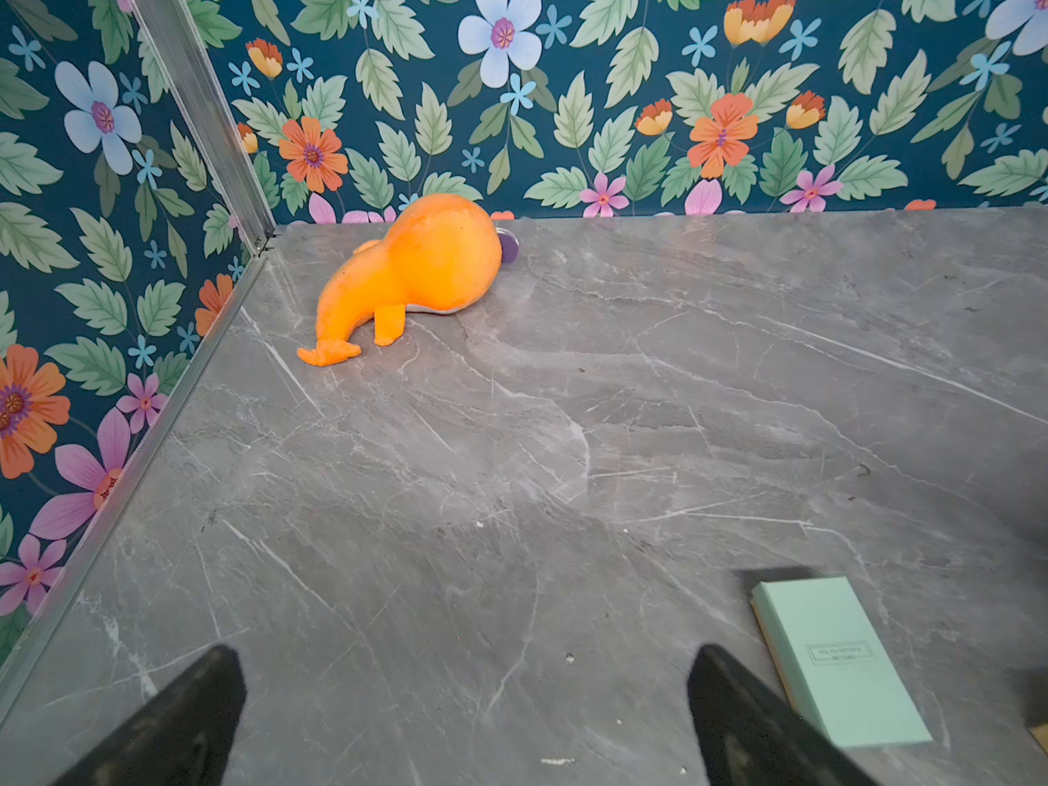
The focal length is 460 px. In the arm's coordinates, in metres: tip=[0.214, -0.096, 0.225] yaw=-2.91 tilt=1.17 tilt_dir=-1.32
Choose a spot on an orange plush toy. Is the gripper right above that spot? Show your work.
Orange plush toy: at (428, 271)
Going straight down, the gripper lands at: (497, 769)
Offset right in the image ~ -0.050 m
Offset up in the image ~ 0.351 m
Image right, in the arm's axes = (cos(yaw), sin(yaw)) = (cos(-2.91), sin(-2.91)) = (-0.973, -0.230)
Image up, in the arm's axes = (-sin(yaw), cos(yaw)) = (0.230, -0.973)
Move = offset right * image right + offset up * image up = -0.050 * (-0.973, -0.230) + 0.351 * (0.230, -0.973) = (0.129, -0.330) m
New position = tip + move = (0.214, -0.096) + (0.129, -0.330) = (0.343, -0.426) m
Length of the move = sqrt(0.129**2 + (-0.330)**2) = 0.354 m
Lined up (within 0.02 m)? 0.354 >= 0.02, so no
